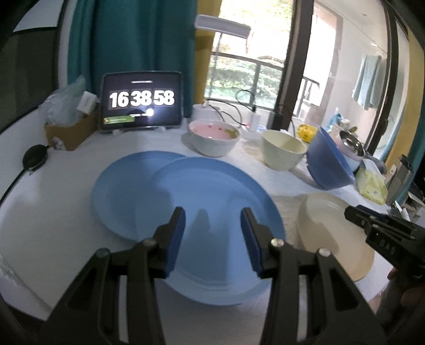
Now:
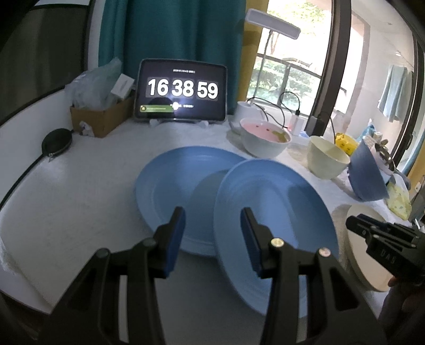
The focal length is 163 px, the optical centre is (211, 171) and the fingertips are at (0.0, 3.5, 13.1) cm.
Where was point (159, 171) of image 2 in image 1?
[114, 175]
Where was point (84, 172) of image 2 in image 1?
[56, 182]
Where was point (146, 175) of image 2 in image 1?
[101, 181]
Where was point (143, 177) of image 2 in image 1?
[99, 183]
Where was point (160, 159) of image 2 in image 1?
[113, 166]
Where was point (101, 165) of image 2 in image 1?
[71, 175]
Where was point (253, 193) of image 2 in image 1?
[189, 189]
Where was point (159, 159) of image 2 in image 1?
[112, 166]
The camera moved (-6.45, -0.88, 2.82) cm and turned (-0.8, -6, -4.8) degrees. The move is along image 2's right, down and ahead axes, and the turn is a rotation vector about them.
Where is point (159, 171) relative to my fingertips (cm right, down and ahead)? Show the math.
Same point in image 1: (114, 175)
Lens distortion: too large to triangulate
Estimated depth ≈ 23.8 cm
Right of the camera = (x - centre x) × depth / focal length = (159 - 211) × 23.8 / 163 = -7.6 cm
Down from the camera = (y - centre y) × depth / focal length = (171 - 171) × 23.8 / 163 = 0.0 cm
From the fingertips = (right, down, depth) - fingertips = (-7.6, 0.0, 23.8) - (0.0, 3.5, 13.1) = (-7.6, -3.5, 10.7) cm
Between the fingers? no
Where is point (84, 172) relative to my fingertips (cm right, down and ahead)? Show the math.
Same point in image 1: (56, 182)
Lens distortion: too large to triangulate
Estimated depth ≈ 22.1 cm
Right of the camera ≈ -22.2 cm
Down from the camera ≈ 0.3 cm
From the fingertips = (right, down, depth) - fingertips = (-22.2, 0.3, 22.1) - (0.0, 3.5, 13.1) = (-22.2, -3.2, 9.0) cm
Between the fingers? no
